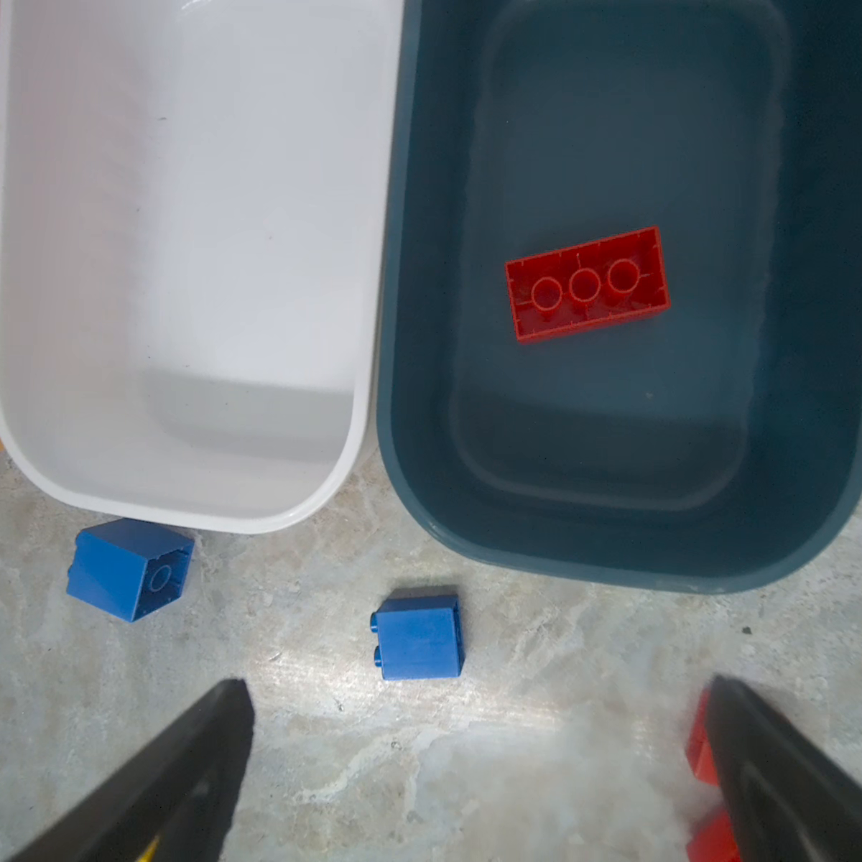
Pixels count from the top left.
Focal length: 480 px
To protect a centred gripper from the white tub at (x=192, y=123), on which side should a bumper pad go, left or right?
left

To increase the gap between the blue lego at (x=130, y=567) and the red lego at (x=590, y=285) by moving only the blue lego at (x=130, y=567), do I sweep it right or left in the image?
left

If the red lego at (x=590, y=285) started tipping sideways toward the blue lego at (x=130, y=567), which side of the red lego at (x=590, y=285), left or right as the camera sees it, would need a brace?
left

